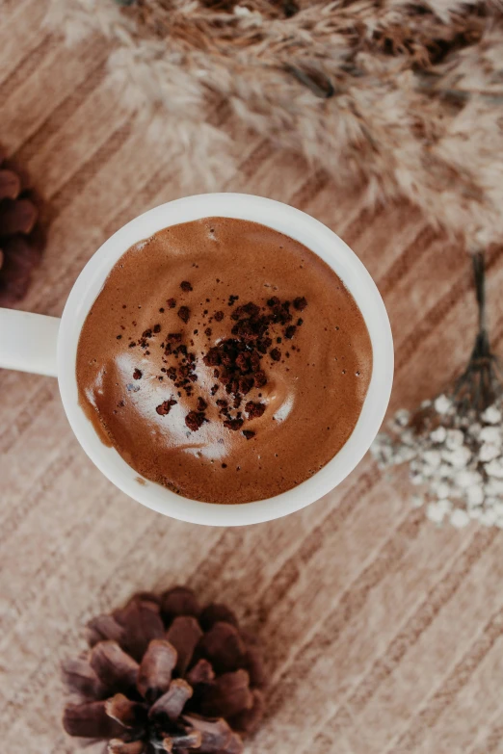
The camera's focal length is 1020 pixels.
1. I'm curious how wide the pine cone scale at (x=156, y=669) is. Answer in cm. No need to be exact.
1 centimeter
2. The pine cone scale at (x=156, y=669) is how far from the dried flower stem at (x=480, y=358), in cm? No need to be exact.
13 centimeters
3. What's the distance from my viewpoint to the mug rim at (x=312, y=242), in cm? No need to be exact.
26 centimeters
